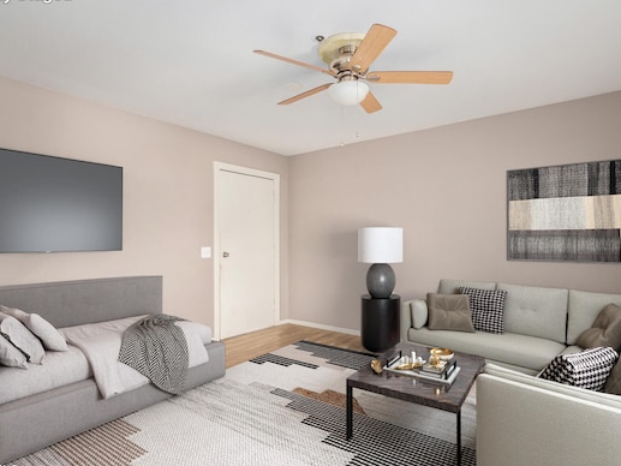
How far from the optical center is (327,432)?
7.59 ft

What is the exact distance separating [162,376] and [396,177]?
3276mm

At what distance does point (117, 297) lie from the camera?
344 centimetres

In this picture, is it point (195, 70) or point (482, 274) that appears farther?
point (482, 274)

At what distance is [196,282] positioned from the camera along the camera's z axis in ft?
14.3

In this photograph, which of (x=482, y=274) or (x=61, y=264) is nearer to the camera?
(x=61, y=264)

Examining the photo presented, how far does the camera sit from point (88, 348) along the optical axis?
2461 mm

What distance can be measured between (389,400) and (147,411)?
69.0 inches

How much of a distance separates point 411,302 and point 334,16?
99.8 inches

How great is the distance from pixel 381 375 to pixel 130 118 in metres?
3.37

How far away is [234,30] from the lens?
2.28 metres

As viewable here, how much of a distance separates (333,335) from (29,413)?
3308 millimetres

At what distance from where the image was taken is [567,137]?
135 inches

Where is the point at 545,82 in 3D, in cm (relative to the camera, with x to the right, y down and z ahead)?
(191, -122, 298)

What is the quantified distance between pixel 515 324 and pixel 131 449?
3143mm

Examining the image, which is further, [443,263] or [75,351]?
[443,263]

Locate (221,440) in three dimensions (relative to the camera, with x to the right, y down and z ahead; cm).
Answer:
(-54, 126, 225)

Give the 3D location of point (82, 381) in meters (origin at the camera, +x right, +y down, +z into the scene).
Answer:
(-1.45, 0.95, 2.38)

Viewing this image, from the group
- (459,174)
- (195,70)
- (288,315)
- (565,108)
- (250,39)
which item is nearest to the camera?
(250,39)

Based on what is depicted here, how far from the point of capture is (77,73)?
9.51ft

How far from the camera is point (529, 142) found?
362 cm

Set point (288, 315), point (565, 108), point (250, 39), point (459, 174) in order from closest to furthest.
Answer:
point (250, 39) → point (565, 108) → point (459, 174) → point (288, 315)

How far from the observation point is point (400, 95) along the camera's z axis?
10.8ft
